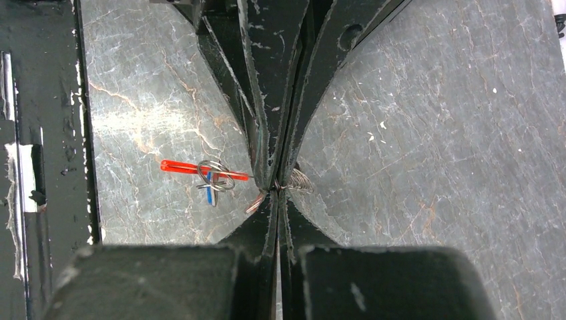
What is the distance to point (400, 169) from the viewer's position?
38.6 cm

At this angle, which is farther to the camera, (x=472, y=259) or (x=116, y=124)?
(x=472, y=259)

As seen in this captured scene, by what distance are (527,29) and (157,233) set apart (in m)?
0.624

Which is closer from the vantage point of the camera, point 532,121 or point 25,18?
point 25,18

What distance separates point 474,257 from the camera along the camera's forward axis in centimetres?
39.9

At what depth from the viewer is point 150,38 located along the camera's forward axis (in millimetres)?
332

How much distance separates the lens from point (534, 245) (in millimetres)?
423

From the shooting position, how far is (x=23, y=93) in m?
0.297

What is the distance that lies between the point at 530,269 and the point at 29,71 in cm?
68.8

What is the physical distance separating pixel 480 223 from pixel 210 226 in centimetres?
37.2

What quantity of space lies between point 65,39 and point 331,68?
344 millimetres

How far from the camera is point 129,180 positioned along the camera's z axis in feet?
1.026

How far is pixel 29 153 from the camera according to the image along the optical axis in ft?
0.960

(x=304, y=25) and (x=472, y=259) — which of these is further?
(x=472, y=259)

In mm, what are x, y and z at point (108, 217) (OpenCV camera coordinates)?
(-184, 60, 305)

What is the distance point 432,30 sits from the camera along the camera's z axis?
42.1 centimetres

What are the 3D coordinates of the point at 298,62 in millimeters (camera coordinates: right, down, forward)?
(6, -33, 96)
